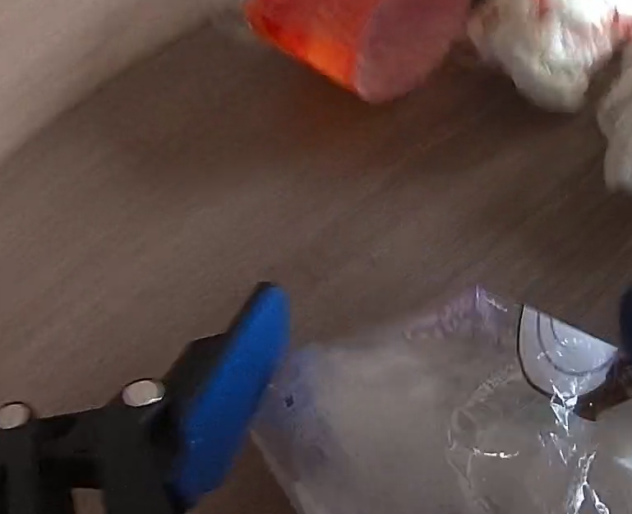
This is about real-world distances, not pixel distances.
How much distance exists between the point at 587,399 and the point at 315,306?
0.258 ft

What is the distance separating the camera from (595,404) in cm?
10.9

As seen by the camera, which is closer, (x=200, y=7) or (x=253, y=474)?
(x=253, y=474)

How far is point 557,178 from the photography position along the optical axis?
144mm

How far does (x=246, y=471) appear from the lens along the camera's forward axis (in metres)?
0.129

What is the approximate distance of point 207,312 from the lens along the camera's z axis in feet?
0.513

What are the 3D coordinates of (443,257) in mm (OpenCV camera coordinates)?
(37, 0, 143)

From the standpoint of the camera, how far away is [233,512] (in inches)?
4.92

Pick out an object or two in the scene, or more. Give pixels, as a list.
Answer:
- big clear plastic bag (448, 477)

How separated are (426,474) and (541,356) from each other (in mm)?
41

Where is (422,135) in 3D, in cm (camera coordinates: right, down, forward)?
(3.6, -4.2, 16.7)

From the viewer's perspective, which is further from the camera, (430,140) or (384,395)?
(430,140)

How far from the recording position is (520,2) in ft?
0.440

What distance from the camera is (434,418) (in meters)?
0.120

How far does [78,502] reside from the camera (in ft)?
0.450

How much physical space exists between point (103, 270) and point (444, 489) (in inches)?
5.31

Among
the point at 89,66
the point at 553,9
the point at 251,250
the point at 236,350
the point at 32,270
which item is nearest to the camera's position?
the point at 236,350

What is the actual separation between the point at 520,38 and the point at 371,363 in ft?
0.343
